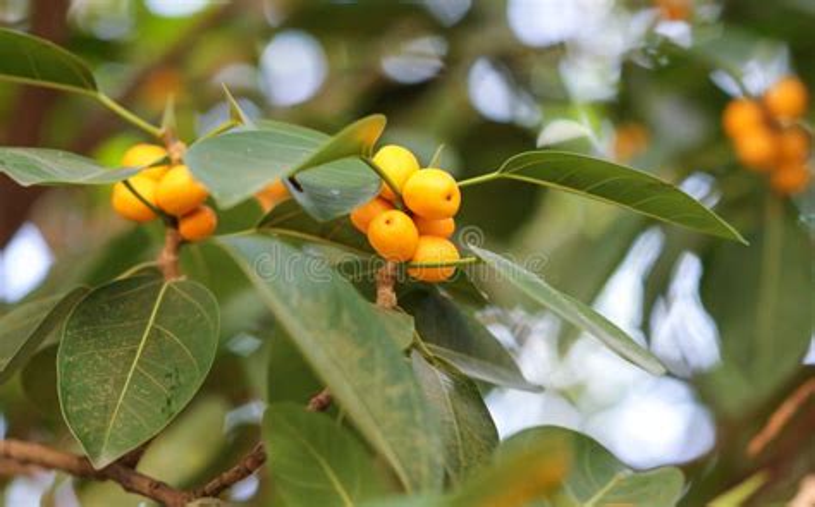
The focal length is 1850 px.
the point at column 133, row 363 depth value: 511 millimetres
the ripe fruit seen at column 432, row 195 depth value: 491 millimetres
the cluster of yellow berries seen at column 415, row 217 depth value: 505 millimetres
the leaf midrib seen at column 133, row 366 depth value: 510 millimetres
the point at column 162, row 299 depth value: 532 millimetres
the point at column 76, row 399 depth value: 500 millimetres
